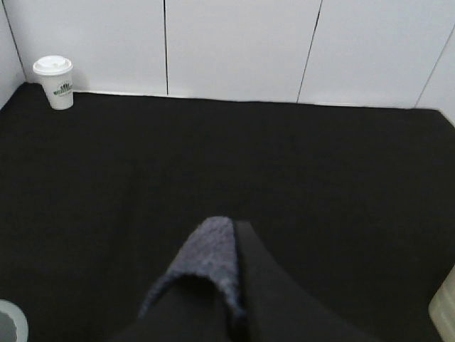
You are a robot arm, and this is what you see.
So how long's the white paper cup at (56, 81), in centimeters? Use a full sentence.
The longest measurement of the white paper cup at (56, 81) is around 13.8 centimeters.
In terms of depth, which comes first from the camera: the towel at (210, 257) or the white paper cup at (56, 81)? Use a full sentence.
Of the two, the towel at (210, 257) and the white paper cup at (56, 81), the one nearest the camera is the towel.
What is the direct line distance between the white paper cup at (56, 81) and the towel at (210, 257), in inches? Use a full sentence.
Measured point to point, the white paper cup at (56, 81) and the towel at (210, 257) are 37.3 inches apart.
